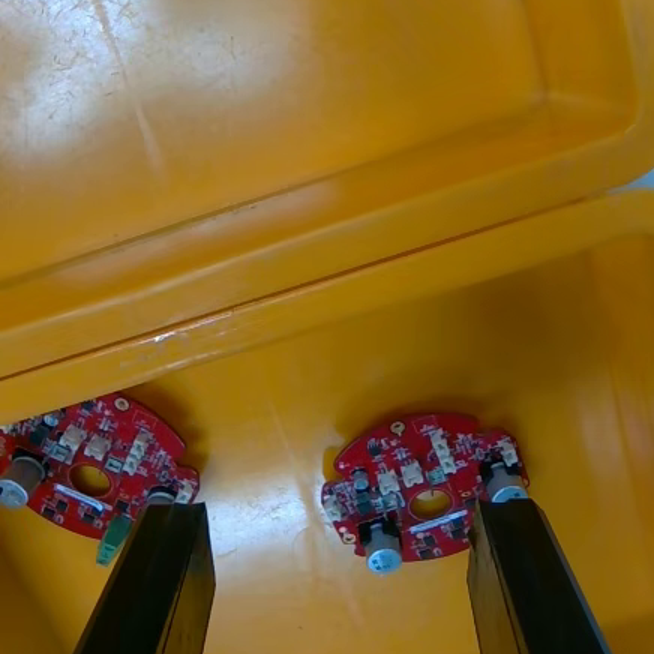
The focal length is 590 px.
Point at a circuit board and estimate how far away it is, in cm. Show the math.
Pixel: (422, 488)
Opposite edges: (325, 514), (521, 458)
Span in the image = √((521 - 325)² + (514 - 458)²) = 204 px
Real span ≈ 9.0 cm
Distance from the camera = focal length × real span / span in the image = 590 × 9.0 / 204 = 26.0 cm
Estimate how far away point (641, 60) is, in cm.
16.1
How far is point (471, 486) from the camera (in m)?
0.266
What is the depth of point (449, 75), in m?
0.225
